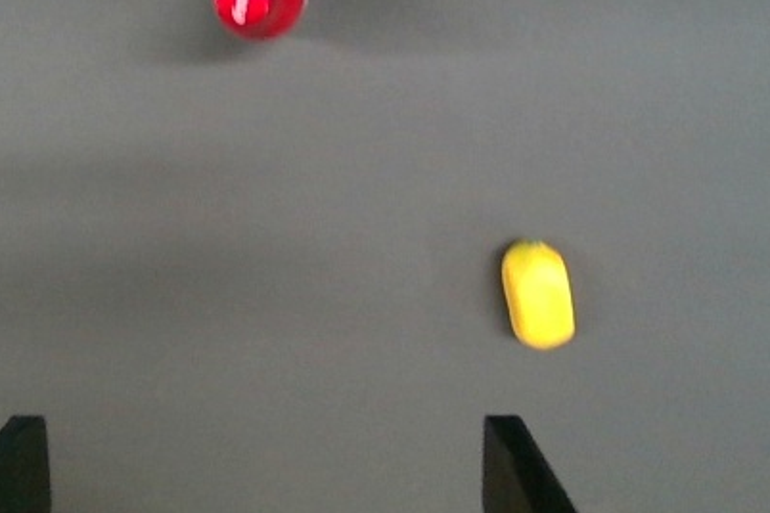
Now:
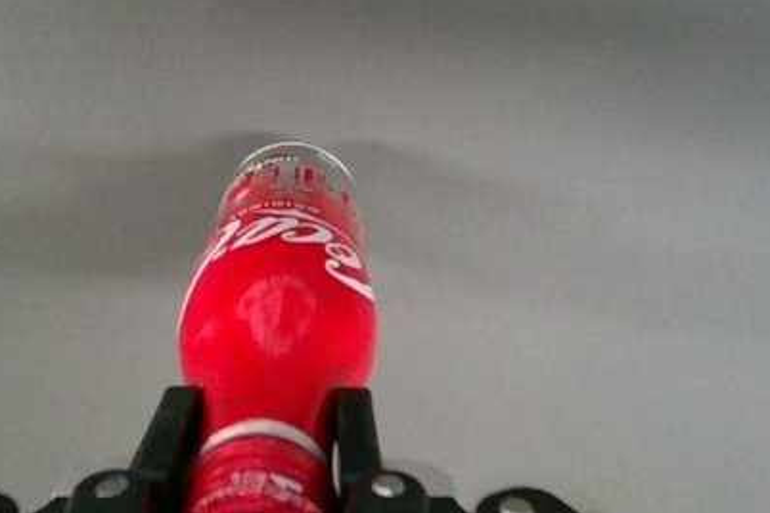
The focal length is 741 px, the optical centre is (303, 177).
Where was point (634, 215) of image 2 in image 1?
[501, 8]
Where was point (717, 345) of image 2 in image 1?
[576, 96]
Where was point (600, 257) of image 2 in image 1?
[483, 40]
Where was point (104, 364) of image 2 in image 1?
[169, 149]
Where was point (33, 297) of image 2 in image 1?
[121, 107]
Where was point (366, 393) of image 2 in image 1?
on the gripper
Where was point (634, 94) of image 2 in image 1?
out of view
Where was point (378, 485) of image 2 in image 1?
on the gripper
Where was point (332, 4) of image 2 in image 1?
out of view
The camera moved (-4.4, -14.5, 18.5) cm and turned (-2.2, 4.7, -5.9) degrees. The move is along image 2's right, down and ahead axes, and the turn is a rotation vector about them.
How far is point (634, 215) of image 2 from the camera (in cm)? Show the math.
In image 1: (501, 8)
Lens distortion: small
With the camera's turn undone = (501, 8) rotated by (2.2, -4.7, 5.9) degrees = (456, -1)
Disparity in y = -1 - 215 = -216 px
Pixels from centre = -1 - 177 = -178 px
Depth = (focal length * move down - pixels from centre * move ahead) / disparity = (741 * (-14.5) - (-178) * 18.5) / (-216) = (-10744.5 - (-3293)) / (-216) = -7451.5 / (-216) = 34.5 cm
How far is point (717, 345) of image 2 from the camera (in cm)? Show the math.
In image 1: (576, 96)
Lens distortion: small
With the camera's turn undone = (576, 96) rotated by (2.2, -4.7, 5.9) degrees = (518, 94)
Disparity in y = 94 - 345 = -251 px
Pixels from centre = 94 - 177 = -83 px
Depth = (focal length * move down - pixels from centre * move ahead) / disparity = (741 * (-14.5) - (-83) * 18.5) / (-251) = (-10744.5 - (-1535.5)) / (-251) = -9209 / (-251) = 36.7 cm
